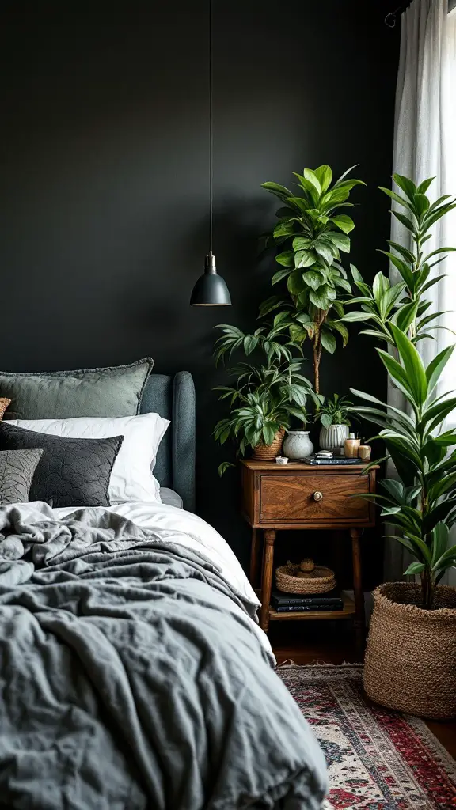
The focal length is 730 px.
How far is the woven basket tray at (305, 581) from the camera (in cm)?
328.7
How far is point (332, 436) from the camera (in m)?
3.42
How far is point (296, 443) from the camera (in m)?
3.37
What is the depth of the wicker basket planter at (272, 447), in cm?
340.4
